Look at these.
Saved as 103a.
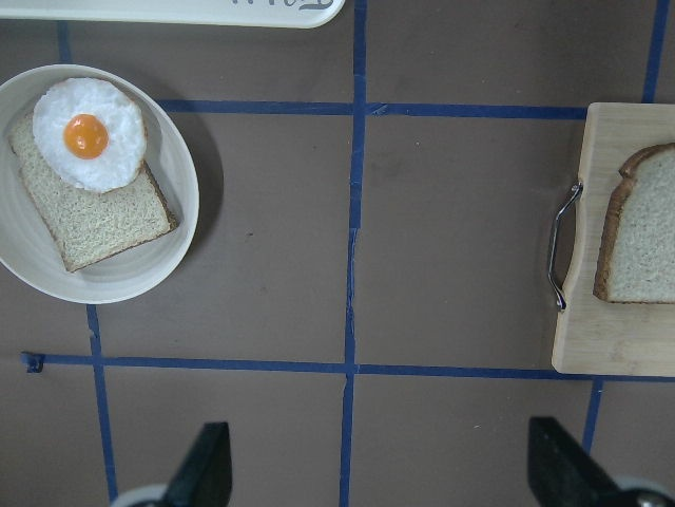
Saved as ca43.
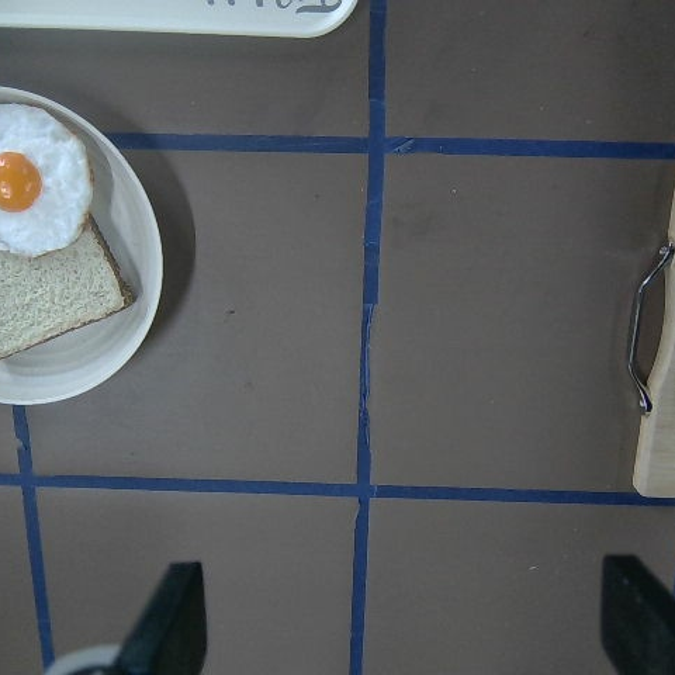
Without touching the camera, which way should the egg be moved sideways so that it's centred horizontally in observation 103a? right
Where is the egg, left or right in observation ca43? left
